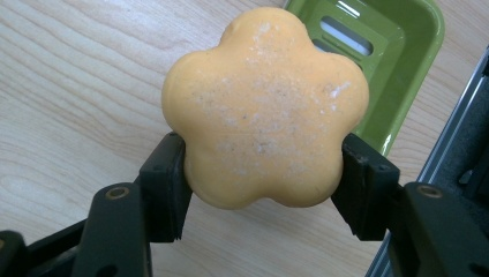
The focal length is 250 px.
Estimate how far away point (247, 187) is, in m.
0.076
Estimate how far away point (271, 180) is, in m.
0.076
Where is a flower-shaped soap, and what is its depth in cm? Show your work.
Location: (265, 97)
Edges: (184, 57), (339, 179)
Size in pixels = √((339 - 184)² + (179 - 57)²) = 197 px
Real size ≈ 6.0 cm
Depth = focal length × real size / size in pixels = 250 × 6.0 / 197 = 7.6 cm
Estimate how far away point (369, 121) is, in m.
0.158
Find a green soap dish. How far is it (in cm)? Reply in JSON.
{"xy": [385, 32], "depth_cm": 16.6}
